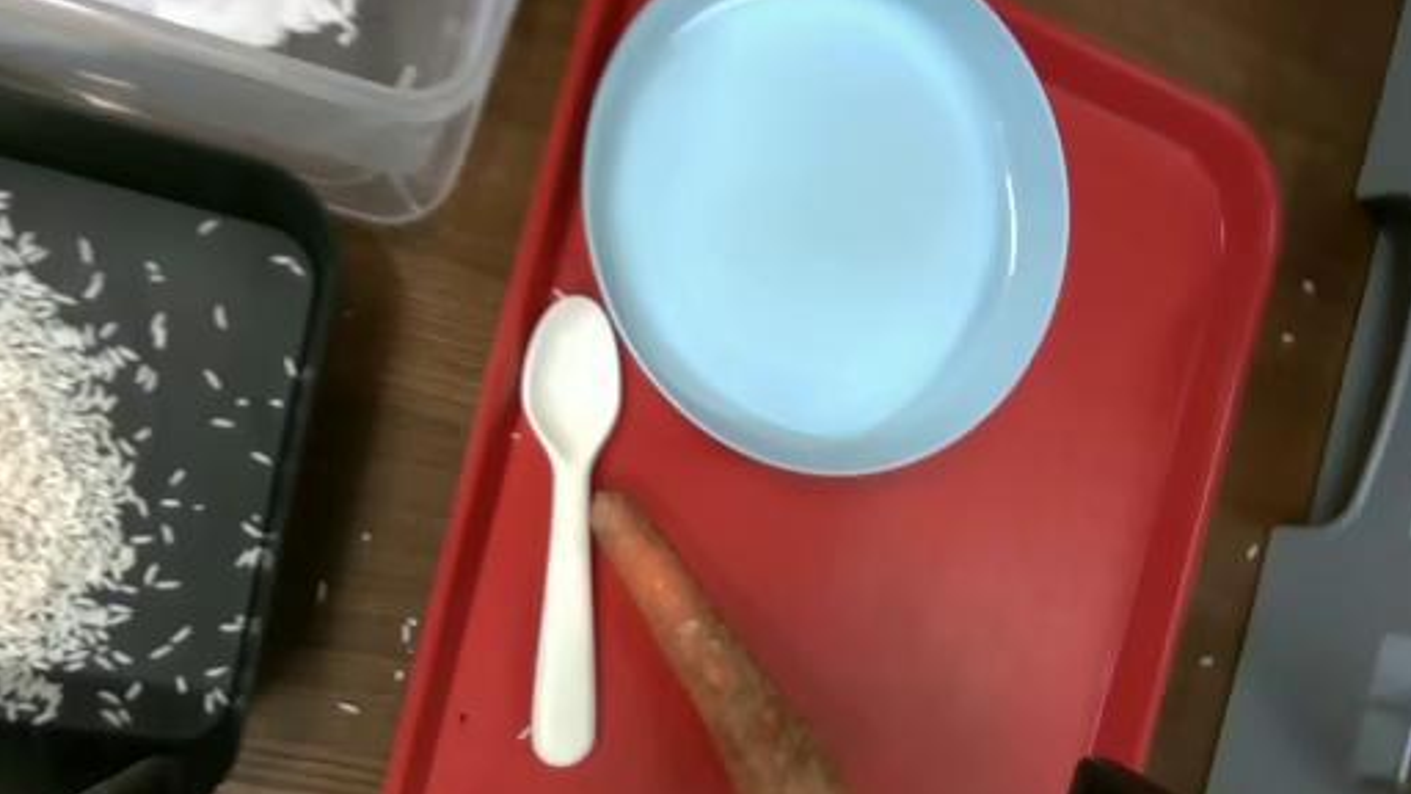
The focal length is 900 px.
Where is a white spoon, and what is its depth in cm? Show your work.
Location: (571, 351)
Opposite edges: (570, 299), (570, 765)
Size in pixels = 765 − 299 = 466 px
True size ≈ 15.8 cm
Distance from the camera = focal length × true size / size in pixels = 900 × 15.8 / 466 = 30.5 cm
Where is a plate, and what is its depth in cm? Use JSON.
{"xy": [822, 177], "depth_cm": 32.5}
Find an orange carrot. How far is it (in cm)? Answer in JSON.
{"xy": [786, 778], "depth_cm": 30.3}
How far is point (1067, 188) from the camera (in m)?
0.329
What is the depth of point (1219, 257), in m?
0.378
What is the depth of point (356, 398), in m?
0.292
